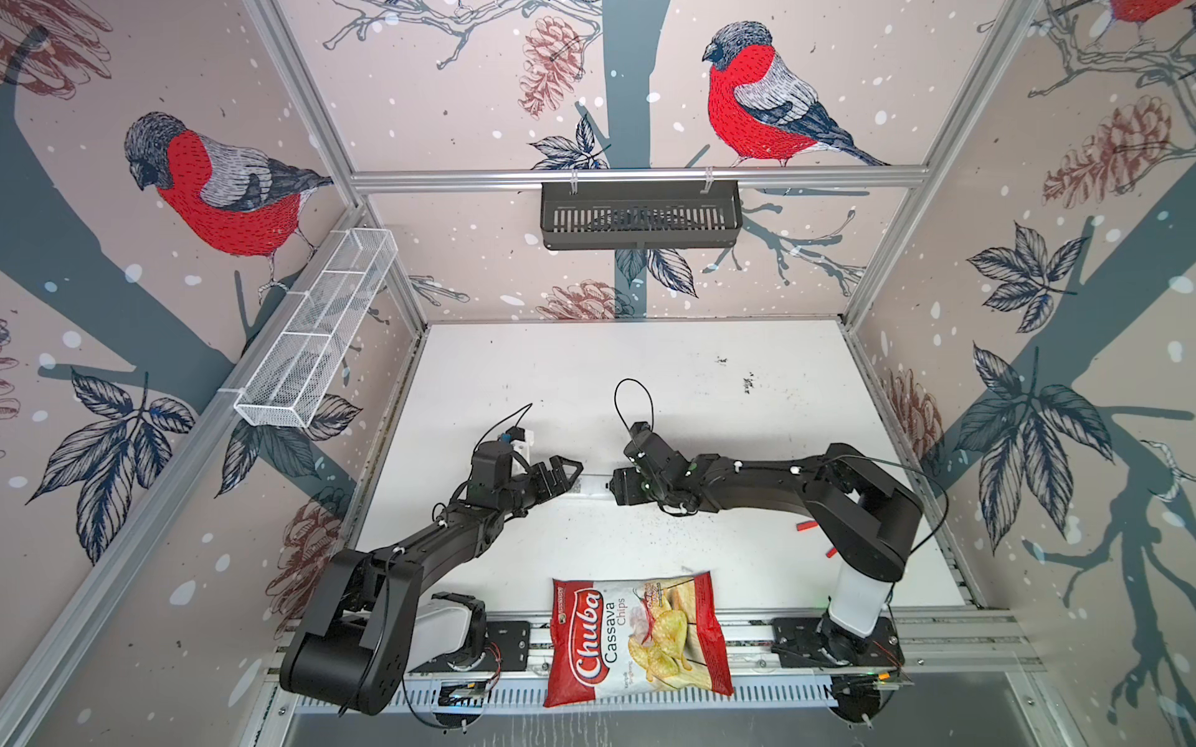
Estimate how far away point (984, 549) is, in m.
0.828
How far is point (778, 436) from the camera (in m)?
1.009
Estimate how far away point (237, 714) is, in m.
0.696
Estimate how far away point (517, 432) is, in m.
0.850
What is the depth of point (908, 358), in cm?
108.2
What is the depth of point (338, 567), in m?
0.453
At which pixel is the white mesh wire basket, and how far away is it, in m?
(286, 388), 0.720 m
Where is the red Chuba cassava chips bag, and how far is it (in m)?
(616, 637), 0.713 m
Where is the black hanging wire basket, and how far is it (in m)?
(575, 219), 0.970 m
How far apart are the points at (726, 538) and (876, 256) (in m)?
0.785
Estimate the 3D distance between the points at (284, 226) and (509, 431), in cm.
54.6
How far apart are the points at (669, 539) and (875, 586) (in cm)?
39.3
